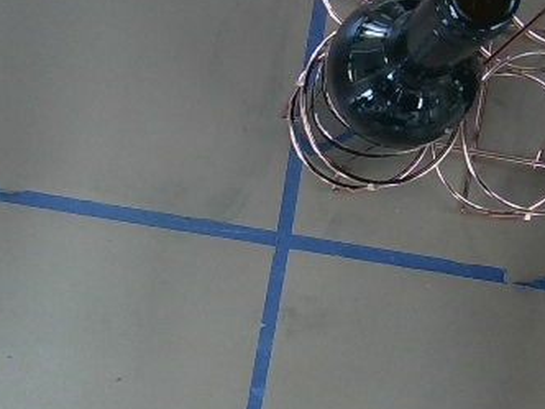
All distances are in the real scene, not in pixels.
The distance separating pixel column 251, row 156 and pixel column 140, row 225 is roughly 0.087 m.
From the viewpoint of this photo, pixel column 186, row 53 is 0.506 m away.
The distance from the camera to pixel column 316, row 188 is 0.511 m.
Pixel column 140, row 225 has a depth from the camera of 0.503 m.
The camera sees pixel column 228, row 9 at a depth of 0.508 m.
